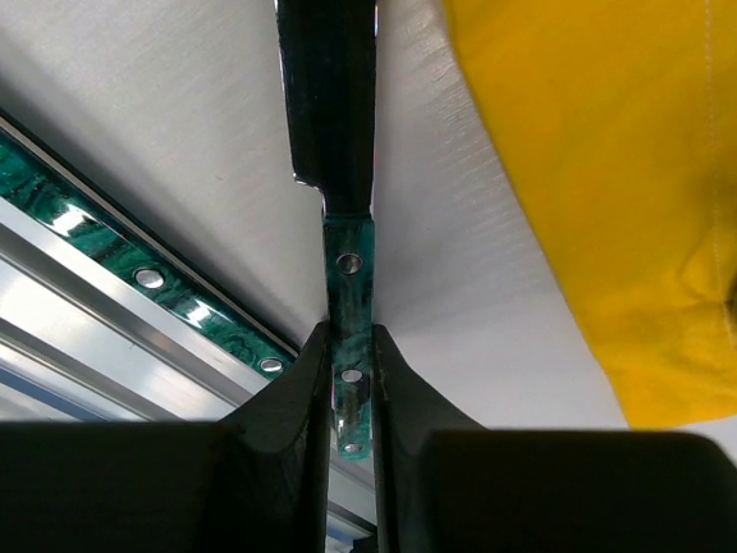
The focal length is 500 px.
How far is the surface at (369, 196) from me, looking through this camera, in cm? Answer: About 10.8 cm.
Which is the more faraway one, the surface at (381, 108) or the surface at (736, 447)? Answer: The surface at (736, 447).
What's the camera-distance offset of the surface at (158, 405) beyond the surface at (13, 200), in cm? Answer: About 7.3 cm.
